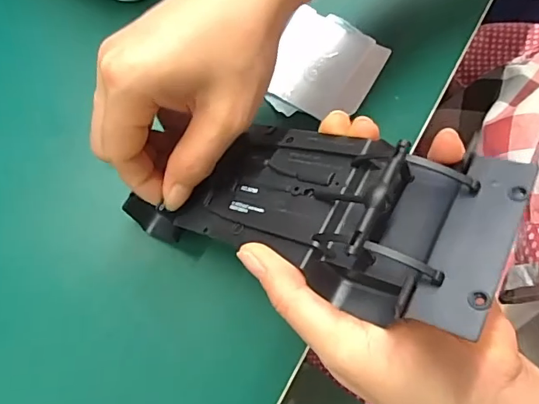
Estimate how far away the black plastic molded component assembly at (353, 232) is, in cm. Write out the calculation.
Edges: (129, 196), (510, 261)
Physical size ≈ 17.1 cm
Apparent size = sqrt((510 - 129)^2 + (261 - 196)^2) = 387 px
Focal length ≈ 460 px
Distance from the camera = focal length * physical size / apparent size = 460 * 17.1 / 387 = 20.3 cm
